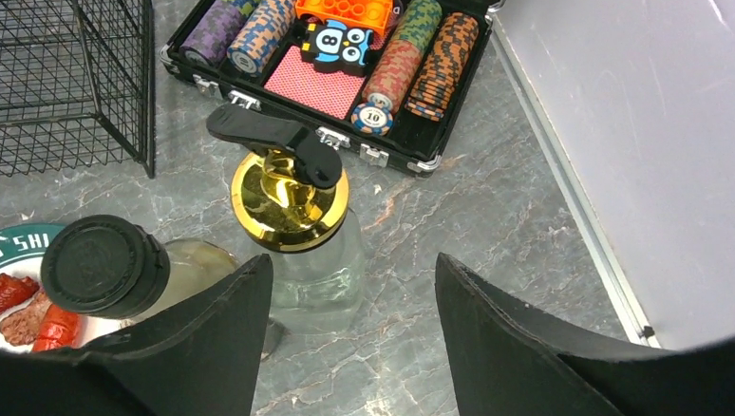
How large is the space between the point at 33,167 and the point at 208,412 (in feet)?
1.40

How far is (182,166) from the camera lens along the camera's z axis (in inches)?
15.82

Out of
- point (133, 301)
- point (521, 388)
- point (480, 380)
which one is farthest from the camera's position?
point (133, 301)

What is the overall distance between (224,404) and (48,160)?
420 mm

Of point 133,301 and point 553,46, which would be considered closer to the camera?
point 133,301

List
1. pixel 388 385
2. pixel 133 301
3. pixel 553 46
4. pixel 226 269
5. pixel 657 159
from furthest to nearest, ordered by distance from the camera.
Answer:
1. pixel 553 46
2. pixel 657 159
3. pixel 388 385
4. pixel 226 269
5. pixel 133 301

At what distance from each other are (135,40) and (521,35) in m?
0.45

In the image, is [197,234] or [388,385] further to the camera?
[197,234]

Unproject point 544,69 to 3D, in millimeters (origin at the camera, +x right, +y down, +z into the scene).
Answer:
(212, -166, 498)

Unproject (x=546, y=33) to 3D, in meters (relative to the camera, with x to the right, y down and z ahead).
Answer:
(0.208, -0.203, 0.483)

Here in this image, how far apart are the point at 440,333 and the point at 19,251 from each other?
0.38m

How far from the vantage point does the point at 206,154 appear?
1.339 feet

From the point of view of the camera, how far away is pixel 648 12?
353 mm

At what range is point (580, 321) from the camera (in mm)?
379

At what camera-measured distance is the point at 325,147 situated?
0.301 ft

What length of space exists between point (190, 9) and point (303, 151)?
482mm

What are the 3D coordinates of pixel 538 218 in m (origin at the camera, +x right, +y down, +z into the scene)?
(0.170, 0.011, 0.412)

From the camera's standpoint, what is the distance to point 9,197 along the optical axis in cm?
37.7

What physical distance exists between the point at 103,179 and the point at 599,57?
50.4cm

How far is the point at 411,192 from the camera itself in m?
0.41

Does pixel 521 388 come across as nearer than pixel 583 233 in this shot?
Yes

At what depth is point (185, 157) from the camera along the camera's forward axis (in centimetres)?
40.6

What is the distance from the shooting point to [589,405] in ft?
0.18
